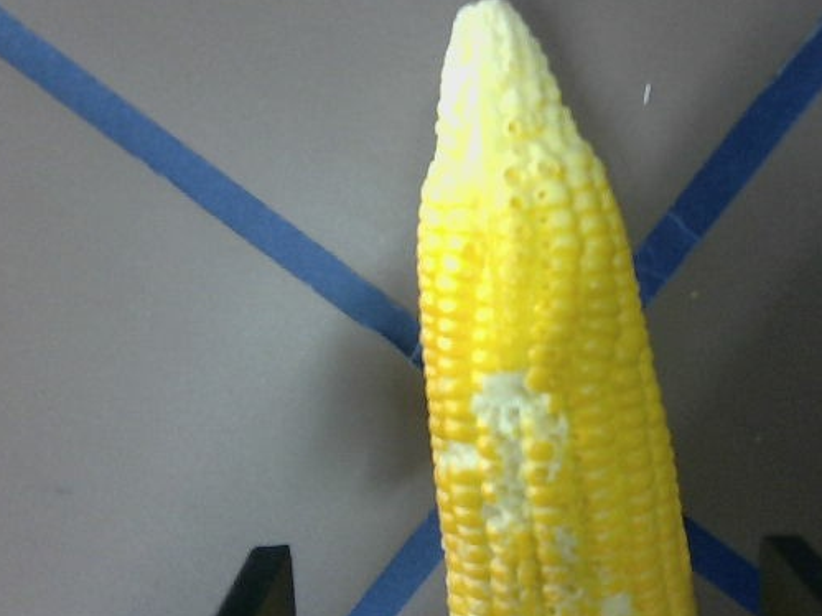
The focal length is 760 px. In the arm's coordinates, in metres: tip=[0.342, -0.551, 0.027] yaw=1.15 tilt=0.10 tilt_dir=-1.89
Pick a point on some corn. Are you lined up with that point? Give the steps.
Corn: pixel (567, 565)
Where the gripper would land: (520, 558)
Offset right in the image ~ 0.009 m
Offset up in the image ~ 0.009 m
Image right, in the arm's axes = (cos(yaw), sin(yaw)) = (cos(1.15), sin(1.15)) = (0.408, 0.913)
Image up, in the arm's axes = (-sin(yaw), cos(yaw)) = (-0.913, 0.408)
Move = offset right * image right + offset up * image up = 0.009 * (0.408, 0.913) + 0.009 * (-0.913, 0.408) = (-0.005, 0.012) m
New position = tip + move = (0.342, -0.551) + (-0.005, 0.012) = (0.337, -0.539) m
Length of the move = sqrt((-0.005)**2 + 0.012**2) = 0.013 m
Lined up (within 0.02 m)? 0.013 < 0.02, so yes
